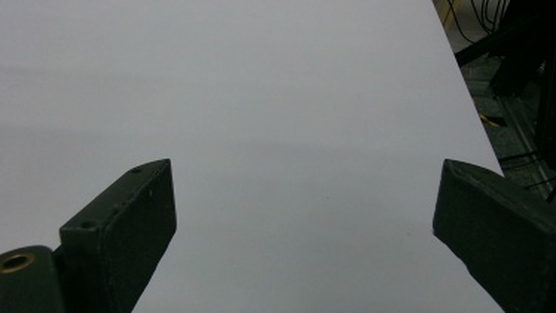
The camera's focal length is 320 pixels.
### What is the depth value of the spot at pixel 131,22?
~31.3 centimetres

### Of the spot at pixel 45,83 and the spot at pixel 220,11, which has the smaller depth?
The spot at pixel 45,83

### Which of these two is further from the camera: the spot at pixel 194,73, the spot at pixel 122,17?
The spot at pixel 122,17

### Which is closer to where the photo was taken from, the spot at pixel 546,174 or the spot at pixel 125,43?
The spot at pixel 125,43

